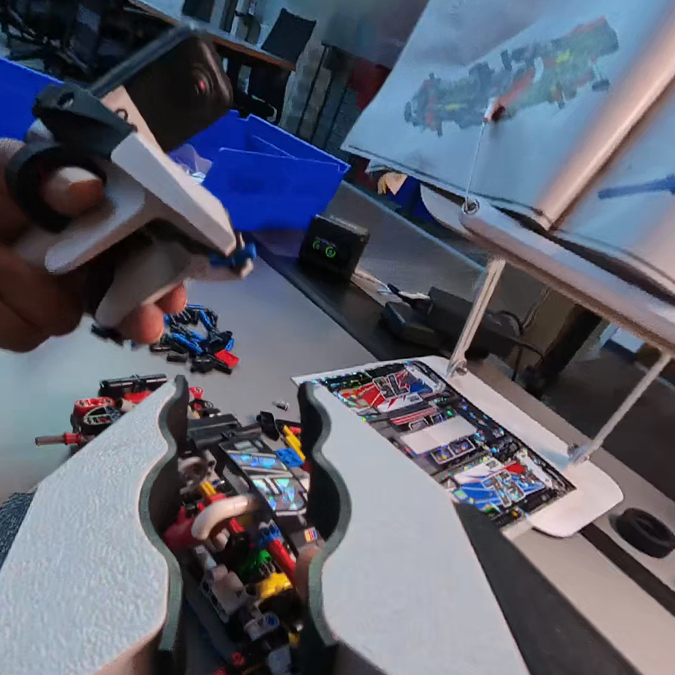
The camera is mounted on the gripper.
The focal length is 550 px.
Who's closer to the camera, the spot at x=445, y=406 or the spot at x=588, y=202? the spot at x=588, y=202
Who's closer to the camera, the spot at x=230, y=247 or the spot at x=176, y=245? the spot at x=230, y=247
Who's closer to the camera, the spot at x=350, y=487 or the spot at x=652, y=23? the spot at x=350, y=487
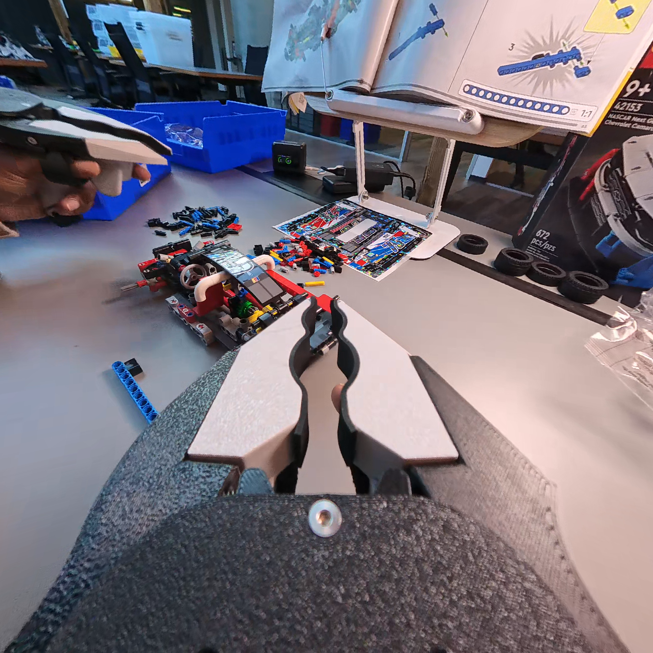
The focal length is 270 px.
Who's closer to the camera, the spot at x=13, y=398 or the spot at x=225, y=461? the spot at x=225, y=461
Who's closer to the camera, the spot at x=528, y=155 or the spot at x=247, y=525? the spot at x=247, y=525
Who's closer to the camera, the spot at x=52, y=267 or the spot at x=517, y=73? the spot at x=517, y=73
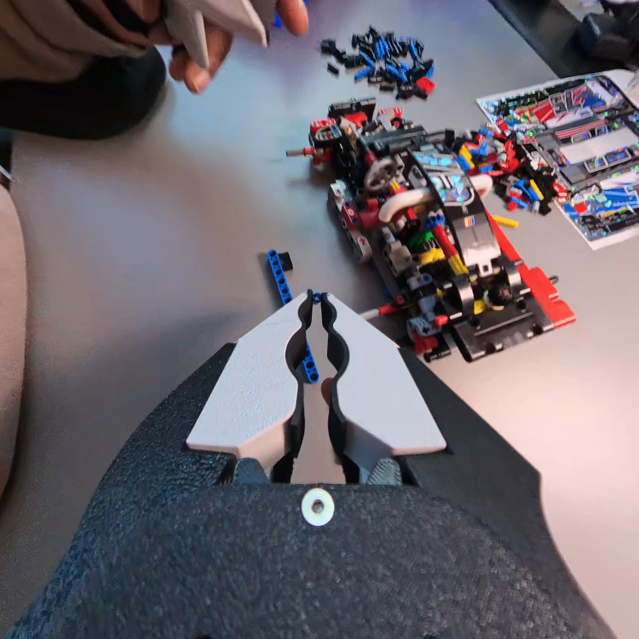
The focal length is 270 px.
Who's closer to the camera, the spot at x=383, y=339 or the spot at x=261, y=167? the spot at x=383, y=339
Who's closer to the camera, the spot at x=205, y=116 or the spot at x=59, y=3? the spot at x=59, y=3
